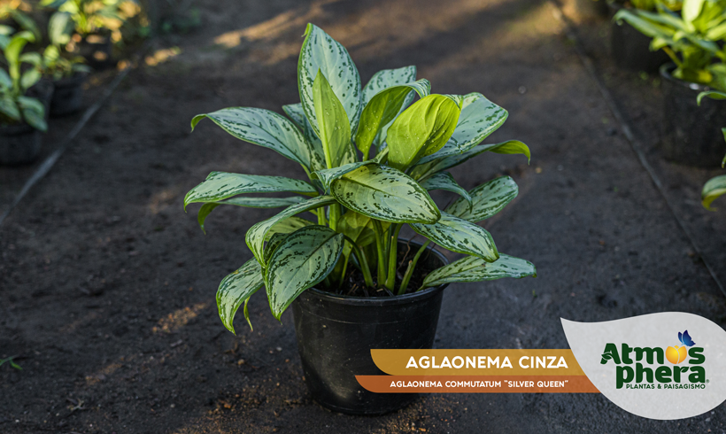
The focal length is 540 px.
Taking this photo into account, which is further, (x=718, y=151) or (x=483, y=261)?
(x=718, y=151)

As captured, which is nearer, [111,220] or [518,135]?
[111,220]

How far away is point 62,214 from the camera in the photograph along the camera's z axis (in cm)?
271

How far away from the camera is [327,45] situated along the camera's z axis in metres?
1.42

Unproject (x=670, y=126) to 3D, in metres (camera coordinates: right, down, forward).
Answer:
(1.72, -0.51, 3.03)

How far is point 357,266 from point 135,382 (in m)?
0.84

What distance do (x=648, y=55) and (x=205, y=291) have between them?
3.63 m

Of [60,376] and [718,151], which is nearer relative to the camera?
[60,376]

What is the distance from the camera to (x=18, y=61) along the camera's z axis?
10.4ft

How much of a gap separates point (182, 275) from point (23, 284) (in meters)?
0.63

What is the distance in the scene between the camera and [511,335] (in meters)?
1.97

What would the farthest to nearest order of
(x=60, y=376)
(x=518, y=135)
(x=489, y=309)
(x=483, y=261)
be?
(x=518, y=135)
(x=489, y=309)
(x=60, y=376)
(x=483, y=261)

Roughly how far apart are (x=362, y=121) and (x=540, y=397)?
1063mm

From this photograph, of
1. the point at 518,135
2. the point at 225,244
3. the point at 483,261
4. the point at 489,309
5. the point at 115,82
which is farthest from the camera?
the point at 115,82

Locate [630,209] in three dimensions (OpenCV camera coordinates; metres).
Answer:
(1.33, -0.04, 2.71)

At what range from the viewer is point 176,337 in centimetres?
197

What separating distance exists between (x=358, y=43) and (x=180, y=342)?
3782 millimetres

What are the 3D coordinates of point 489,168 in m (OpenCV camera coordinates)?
(0.73, -0.28, 3.12)

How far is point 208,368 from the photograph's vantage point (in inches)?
72.1

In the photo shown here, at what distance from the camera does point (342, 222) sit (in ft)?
4.66

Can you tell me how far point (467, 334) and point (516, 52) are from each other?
342cm

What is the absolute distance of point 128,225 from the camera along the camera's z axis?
264 centimetres

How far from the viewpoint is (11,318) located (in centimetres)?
203
